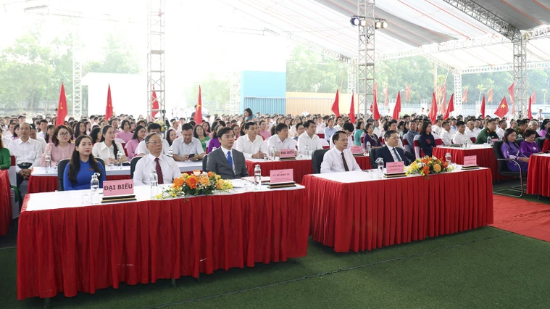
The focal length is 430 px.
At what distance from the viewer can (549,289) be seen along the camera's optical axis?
131 inches

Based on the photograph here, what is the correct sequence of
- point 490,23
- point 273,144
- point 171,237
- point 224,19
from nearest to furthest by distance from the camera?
point 171,237, point 273,144, point 490,23, point 224,19

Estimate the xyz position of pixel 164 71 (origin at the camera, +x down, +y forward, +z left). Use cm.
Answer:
(-220, 1144, 294)

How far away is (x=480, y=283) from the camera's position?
344cm

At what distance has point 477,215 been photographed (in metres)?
4.96

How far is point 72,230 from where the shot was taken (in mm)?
2940

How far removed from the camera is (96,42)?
100ft

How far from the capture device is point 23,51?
26092 millimetres

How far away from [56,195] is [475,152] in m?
6.97

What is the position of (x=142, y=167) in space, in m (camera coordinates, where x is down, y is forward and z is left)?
(0.12, 4.18, 1.29)

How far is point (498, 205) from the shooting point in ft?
20.4

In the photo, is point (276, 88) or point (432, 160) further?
point (276, 88)

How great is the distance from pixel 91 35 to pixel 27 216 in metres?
31.0

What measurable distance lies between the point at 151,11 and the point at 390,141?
8274mm

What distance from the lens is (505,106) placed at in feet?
43.9

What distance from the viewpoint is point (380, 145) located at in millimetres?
8632

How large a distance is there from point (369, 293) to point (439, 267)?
91 cm

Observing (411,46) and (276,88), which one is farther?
(276,88)

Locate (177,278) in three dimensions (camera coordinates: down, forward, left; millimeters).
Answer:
(966, 3349, 761)

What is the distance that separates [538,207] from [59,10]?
16757 millimetres

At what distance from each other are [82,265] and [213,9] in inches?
1036

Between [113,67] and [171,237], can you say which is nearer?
[171,237]

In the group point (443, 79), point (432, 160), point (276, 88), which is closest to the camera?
point (432, 160)
